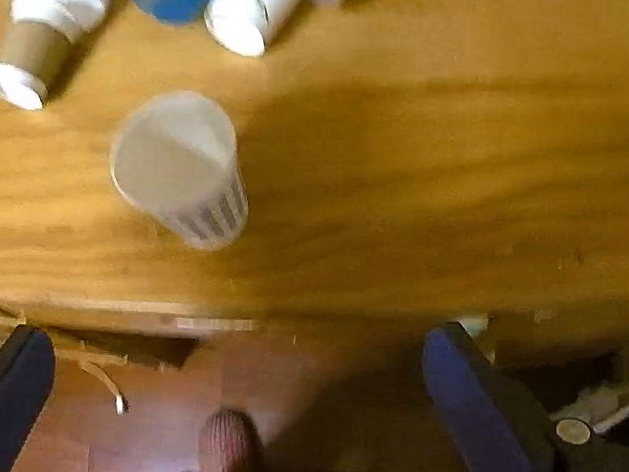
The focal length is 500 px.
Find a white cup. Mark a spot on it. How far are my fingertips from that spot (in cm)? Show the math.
Where the fingertips would meet: pixel (246, 328), depth ≈ 12.9 cm
White cup: pixel (173, 162), depth ≈ 27.8 cm
Ahead = object depth - fingertip depth = 27.8 - 12.9 = 14.9 cm
Right of the fingertips ≈ -4.0 cm
Down from the fingertips ≈ -5.3 cm
Straight-line distance = √(ahead² + right² + down²) = √(14.9² + (-4.0)² + (-5.3)²) = 16.3 cm
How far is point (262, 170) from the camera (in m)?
0.346
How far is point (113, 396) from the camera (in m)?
1.009
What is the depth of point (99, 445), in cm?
96.6
